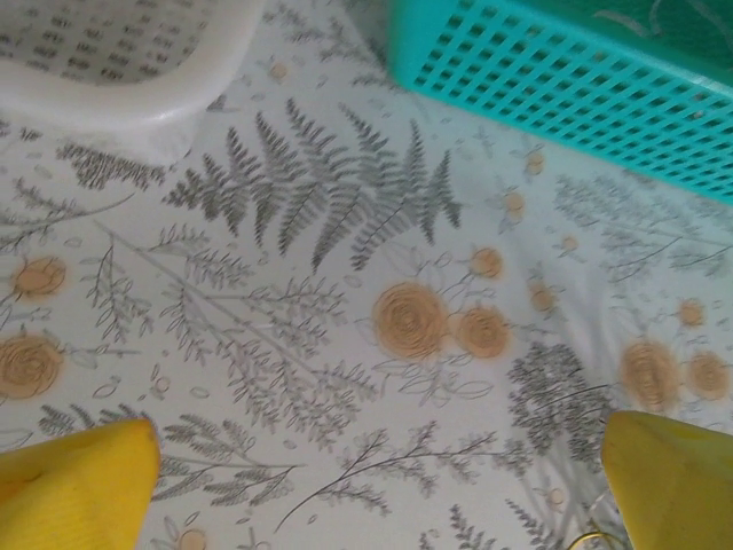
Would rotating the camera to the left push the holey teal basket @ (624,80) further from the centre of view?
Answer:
Yes
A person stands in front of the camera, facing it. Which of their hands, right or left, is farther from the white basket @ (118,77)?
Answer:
Left
